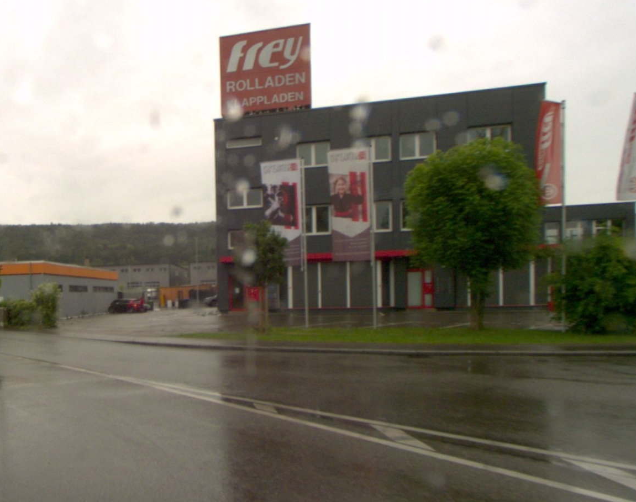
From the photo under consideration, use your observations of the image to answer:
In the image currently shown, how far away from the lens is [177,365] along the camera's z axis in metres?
11.6

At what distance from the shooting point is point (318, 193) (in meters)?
31.8

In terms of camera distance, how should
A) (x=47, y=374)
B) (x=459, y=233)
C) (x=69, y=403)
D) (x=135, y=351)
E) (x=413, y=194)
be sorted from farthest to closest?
(x=413, y=194) > (x=459, y=233) > (x=135, y=351) > (x=47, y=374) > (x=69, y=403)

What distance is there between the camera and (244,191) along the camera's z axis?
3191 cm

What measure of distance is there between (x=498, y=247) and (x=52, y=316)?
2063cm

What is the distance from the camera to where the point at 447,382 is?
9.88 meters

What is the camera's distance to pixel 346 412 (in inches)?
289

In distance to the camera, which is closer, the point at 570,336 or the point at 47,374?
the point at 47,374

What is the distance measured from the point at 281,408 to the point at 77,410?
3166mm

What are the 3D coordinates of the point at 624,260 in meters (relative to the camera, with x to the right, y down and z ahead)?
(8.04, 0.43, 17.25)

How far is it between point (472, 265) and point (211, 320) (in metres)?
14.1

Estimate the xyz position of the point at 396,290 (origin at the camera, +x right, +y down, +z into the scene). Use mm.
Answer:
(4032, 2400, 31642)

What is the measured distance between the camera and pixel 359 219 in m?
19.6

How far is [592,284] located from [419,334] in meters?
4.67

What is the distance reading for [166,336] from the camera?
18.9 m

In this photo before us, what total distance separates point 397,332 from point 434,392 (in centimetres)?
969

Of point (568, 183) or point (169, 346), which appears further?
point (568, 183)

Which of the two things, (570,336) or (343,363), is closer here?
(343,363)

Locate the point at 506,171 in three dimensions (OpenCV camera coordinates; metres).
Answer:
(5.04, -2.18, 17.24)

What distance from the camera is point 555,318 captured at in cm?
1807

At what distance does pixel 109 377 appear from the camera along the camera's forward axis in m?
9.91

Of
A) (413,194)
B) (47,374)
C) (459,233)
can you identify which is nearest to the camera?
(47,374)

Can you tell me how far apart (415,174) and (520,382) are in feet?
31.7
